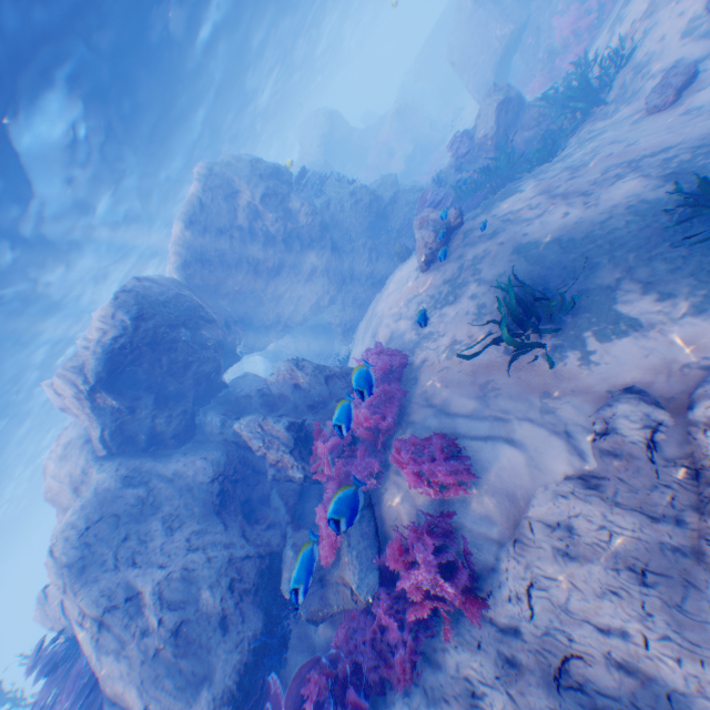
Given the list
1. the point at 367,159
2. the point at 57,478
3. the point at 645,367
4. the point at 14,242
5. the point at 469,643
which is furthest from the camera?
the point at 367,159

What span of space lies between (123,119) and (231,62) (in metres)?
8.22

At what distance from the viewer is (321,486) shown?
8.48 m

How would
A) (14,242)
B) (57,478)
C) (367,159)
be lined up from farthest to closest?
(367,159) → (14,242) → (57,478)

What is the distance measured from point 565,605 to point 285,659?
484 cm

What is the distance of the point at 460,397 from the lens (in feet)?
20.7

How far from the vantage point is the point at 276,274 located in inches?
597

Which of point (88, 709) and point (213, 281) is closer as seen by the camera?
point (88, 709)

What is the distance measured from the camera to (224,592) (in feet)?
21.8

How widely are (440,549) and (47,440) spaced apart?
118 feet

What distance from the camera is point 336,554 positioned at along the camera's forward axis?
6.64 meters

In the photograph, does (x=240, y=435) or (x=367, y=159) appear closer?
(x=240, y=435)

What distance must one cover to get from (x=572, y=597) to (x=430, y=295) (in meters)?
6.51

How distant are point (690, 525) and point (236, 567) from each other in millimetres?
7204

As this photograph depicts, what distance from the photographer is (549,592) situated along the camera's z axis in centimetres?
438

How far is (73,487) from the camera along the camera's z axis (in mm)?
9203

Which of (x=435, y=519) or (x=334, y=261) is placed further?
(x=334, y=261)

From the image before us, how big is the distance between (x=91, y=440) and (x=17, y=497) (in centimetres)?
3314

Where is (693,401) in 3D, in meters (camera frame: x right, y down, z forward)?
(4.12, 0.56, 4.31)

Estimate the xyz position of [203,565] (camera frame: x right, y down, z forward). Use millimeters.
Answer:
(-2934, 4074, 6879)

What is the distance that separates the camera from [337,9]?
29547mm

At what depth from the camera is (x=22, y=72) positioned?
8.37m

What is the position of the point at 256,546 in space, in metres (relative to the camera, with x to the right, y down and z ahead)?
(-2.08, 4.05, 7.52)
